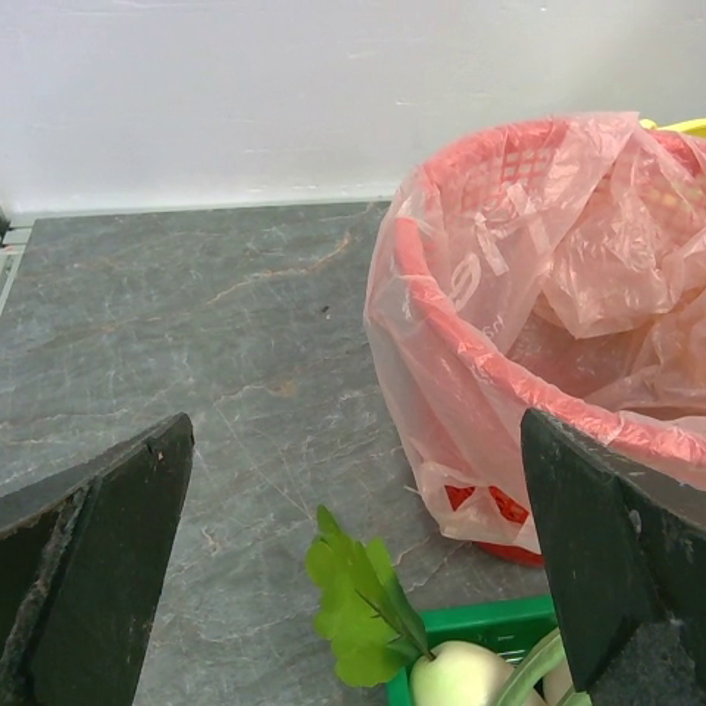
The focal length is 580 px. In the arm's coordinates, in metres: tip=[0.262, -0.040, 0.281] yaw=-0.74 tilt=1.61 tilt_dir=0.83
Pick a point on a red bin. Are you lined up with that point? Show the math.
Red bin: pixel (502, 368)
Spot straight below the gripper: (348, 624)
Offset right in the image ≈ 0.060 m
Offset up in the image ≈ 0.064 m
Image right, in the arm's axes = (cos(yaw), sin(yaw)) = (cos(-0.74), sin(-0.74)) = (0.738, -0.674)
Image up, in the arm's axes = (-sin(yaw), cos(yaw)) = (0.674, 0.738)
Move = offset right · image right + offset up · image up = 0.060 · (0.738, -0.674) + 0.064 · (0.674, 0.738) = (0.087, 0.007) m
Goal = tip + move = (0.262, -0.040) + (0.087, 0.007) = (0.349, -0.033) m
Length of the move = √(0.087² + 0.007²) = 0.087 m
Lined up (within 0.02 m)? 0.087 ≥ 0.02, so no
